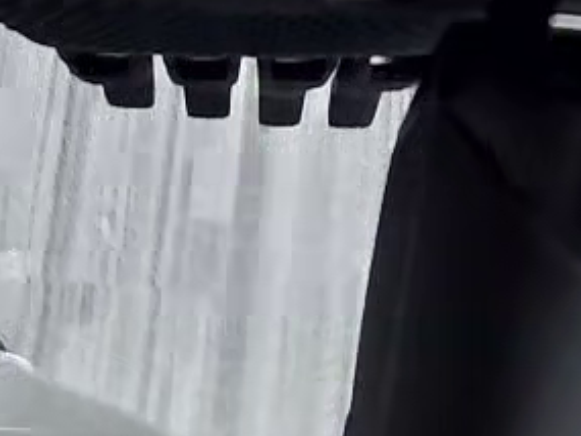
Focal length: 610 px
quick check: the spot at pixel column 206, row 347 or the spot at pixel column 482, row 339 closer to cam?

The spot at pixel column 482, row 339

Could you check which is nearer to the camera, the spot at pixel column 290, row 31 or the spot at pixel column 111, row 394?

The spot at pixel column 290, row 31

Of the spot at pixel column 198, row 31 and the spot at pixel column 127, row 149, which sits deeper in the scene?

The spot at pixel column 127, row 149

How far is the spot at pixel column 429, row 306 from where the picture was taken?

5.8 cm

